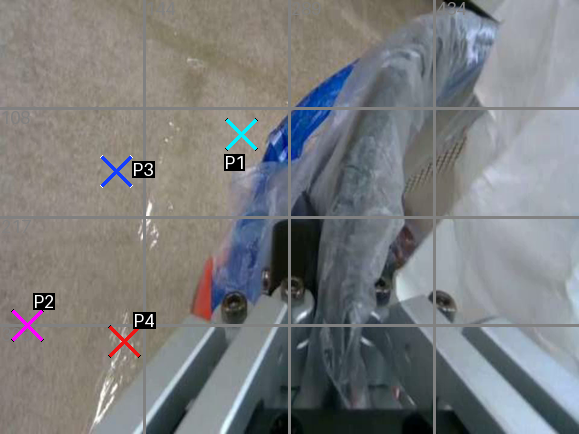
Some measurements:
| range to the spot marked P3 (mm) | 507 |
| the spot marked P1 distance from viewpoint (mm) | 645 |
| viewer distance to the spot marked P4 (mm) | 439 |
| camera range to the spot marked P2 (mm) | 404 |
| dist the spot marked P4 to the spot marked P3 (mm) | 215 |
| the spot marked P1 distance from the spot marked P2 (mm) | 430 |
